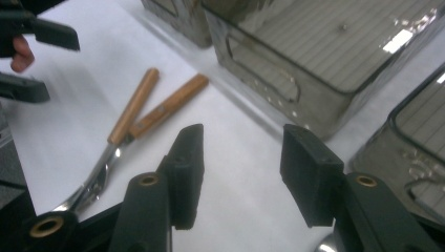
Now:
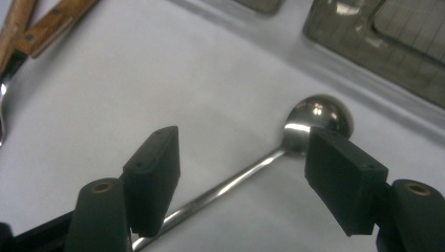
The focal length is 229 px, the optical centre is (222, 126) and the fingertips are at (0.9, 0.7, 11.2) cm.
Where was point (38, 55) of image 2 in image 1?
[141, 137]
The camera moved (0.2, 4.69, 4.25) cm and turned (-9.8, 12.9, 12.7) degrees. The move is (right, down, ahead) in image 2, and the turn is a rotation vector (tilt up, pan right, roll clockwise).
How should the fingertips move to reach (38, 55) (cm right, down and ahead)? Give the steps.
In image 1: (141, 137)
Lens distortion: small
Without the rotation = (141, 137) rotated by (9.8, -12.9, -12.7) degrees = (78, 123)
Shift in y = 123 − 55 = 68 px
Pixels from centre = 123 − 126 = -3 px
Depth = (focal length × move down − pixels from centre × move ahead) ÷ shift = (229 × 4.69 − (-3) × 4.25) ÷ 68 = (1074.01 − (-12.75)) ÷ 68 = 1086.76 ÷ 68 = 16.0 cm
Right of the camera = (x − centre x) × depth ÷ focal length = (38 − 222) × 16.0 ÷ 229 = -12.9 cm
Down from the camera = (y − centre y) × depth ÷ focal length = (55 − 126) × 16.0 ÷ 229 = -5.0 cm
Offset = (right, down, depth) − fingertips = (-12.9, -5.0, 16.0) − (0.9, 0.7, 11.2) = (-13.8, -5.7, 4.8) cm
Is that point where the fingertips would close? no
